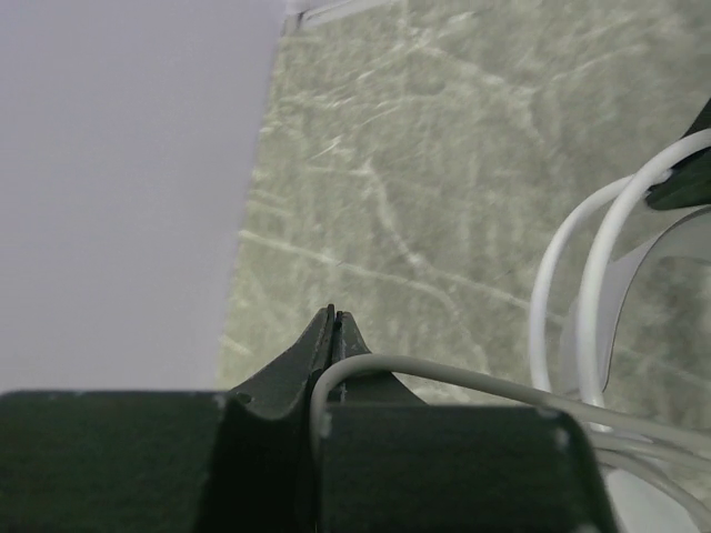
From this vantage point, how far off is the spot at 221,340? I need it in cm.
Around 59.1cm.
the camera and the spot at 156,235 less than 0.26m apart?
Nope.
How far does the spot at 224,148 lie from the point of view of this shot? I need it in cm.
About 60.6cm from the camera.
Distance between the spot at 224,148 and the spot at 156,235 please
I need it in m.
Roughly 0.168m.
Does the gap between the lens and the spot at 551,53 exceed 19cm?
Yep.
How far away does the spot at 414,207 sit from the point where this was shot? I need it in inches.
Estimated at 19.6in.
